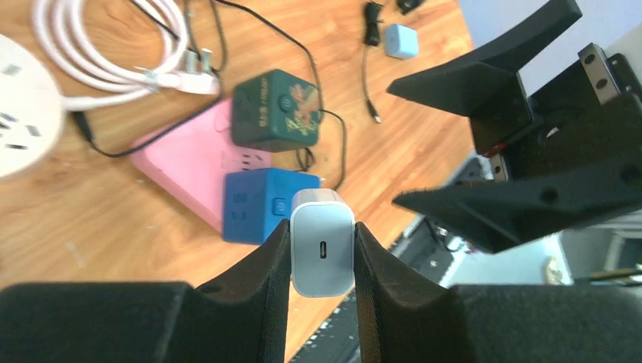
The camera sees the spot at pixel (363, 204) at a depth of 17 in.
The spot at pixel (38, 28) has a depth from the camera of 9 in.
The distance from the spot at pixel (330, 122) to the spot at pixel (222, 65) is 6 in.
The direct distance between the spot at pixel (38, 28) and the spot at pixel (603, 133) works out to 15 in.
The distance from the camera to the spot at pixel (330, 122) comes out to 16 in.
The 3D distance between the spot at pixel (372, 116) and the spot at pixel (363, 204) comes to 5 in.
